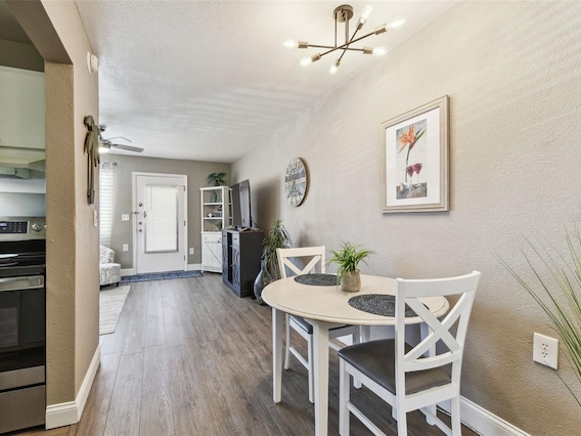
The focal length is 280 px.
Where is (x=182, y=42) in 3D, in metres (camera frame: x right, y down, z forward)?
(-0.77, -1.25, 1.95)

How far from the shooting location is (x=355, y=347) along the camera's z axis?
152 centimetres

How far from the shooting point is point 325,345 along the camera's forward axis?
1391 millimetres

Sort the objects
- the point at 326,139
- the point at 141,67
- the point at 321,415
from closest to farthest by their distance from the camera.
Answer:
the point at 321,415, the point at 141,67, the point at 326,139

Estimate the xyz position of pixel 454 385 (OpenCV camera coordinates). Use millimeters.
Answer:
(725, 742, 1276)

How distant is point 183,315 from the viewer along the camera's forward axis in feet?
10.6

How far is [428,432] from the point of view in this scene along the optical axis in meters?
1.55

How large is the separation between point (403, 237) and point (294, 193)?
67.8 inches

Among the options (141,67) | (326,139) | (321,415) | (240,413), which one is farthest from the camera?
(326,139)

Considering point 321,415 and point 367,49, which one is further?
point 367,49

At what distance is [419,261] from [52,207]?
224cm

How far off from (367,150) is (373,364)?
5.22 ft

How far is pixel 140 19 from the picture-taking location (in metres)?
1.71

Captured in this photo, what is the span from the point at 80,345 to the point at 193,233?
439cm

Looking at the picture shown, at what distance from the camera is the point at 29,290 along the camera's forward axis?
4.79 ft

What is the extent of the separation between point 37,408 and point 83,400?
0.74 feet

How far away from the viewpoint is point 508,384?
1.45 m

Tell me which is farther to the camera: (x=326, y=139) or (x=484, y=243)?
(x=326, y=139)

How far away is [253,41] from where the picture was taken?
1961 mm

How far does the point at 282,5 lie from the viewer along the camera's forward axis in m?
1.64

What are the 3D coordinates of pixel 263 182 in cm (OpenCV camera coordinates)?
(-45, -57, 450)

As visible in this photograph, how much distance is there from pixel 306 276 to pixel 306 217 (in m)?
1.25

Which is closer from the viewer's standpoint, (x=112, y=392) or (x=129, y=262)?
(x=112, y=392)
